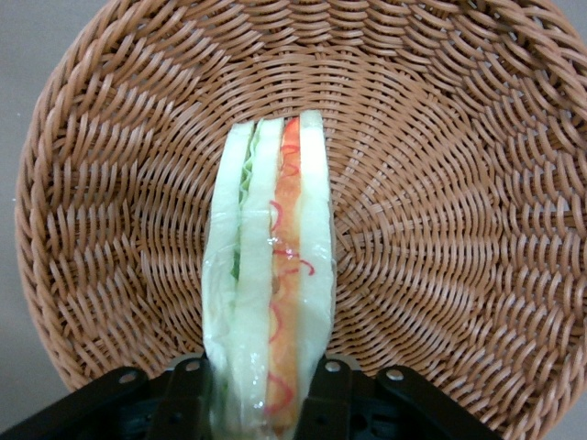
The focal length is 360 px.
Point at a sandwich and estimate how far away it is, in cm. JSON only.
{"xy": [270, 275], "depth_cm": 12.9}
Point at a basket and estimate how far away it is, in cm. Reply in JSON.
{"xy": [440, 210], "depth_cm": 20.2}
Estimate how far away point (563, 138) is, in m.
0.16
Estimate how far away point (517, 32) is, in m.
0.15
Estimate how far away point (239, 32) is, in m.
0.18
